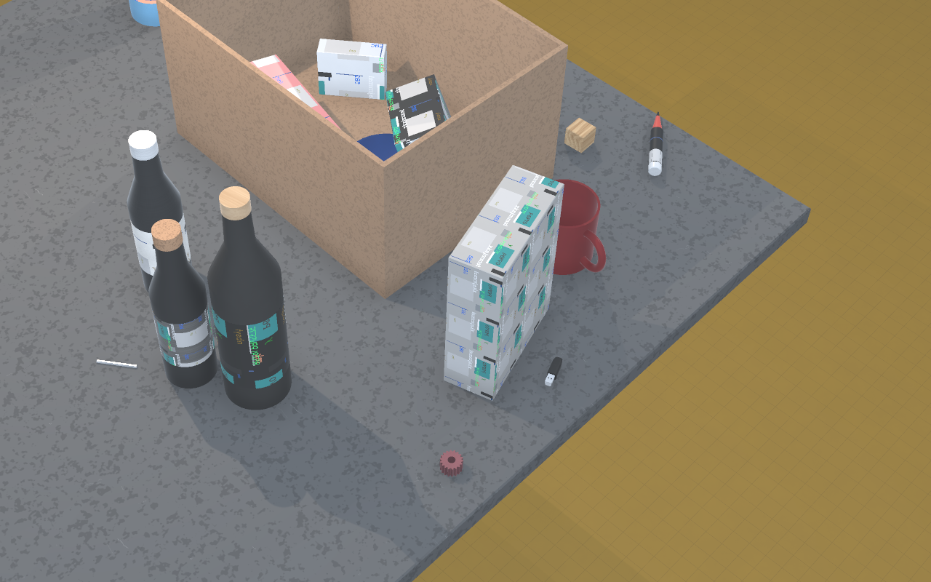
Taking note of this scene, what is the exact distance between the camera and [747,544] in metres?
2.19

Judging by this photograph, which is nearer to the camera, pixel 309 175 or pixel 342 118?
pixel 309 175

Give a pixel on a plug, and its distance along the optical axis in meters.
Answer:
(553, 370), 1.606 meters

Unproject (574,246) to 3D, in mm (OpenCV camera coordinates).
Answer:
(130, -53, 1682)

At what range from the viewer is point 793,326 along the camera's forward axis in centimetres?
248.4

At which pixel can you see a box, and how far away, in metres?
[501, 281], 1.434 metres

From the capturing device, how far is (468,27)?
5.819 ft

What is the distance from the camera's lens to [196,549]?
1.45m

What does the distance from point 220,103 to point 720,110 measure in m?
1.40

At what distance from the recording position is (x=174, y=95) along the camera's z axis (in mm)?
1802

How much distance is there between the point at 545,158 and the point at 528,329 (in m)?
0.27

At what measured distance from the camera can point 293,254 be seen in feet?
5.66

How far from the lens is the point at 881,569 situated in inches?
85.49

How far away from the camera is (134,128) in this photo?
1.86m

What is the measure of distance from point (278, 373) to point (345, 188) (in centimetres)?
22.7

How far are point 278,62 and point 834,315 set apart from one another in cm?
119.1

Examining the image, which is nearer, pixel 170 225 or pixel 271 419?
pixel 170 225

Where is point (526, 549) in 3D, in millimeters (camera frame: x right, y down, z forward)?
(94, 400, 2172)

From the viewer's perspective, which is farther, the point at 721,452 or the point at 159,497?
the point at 721,452
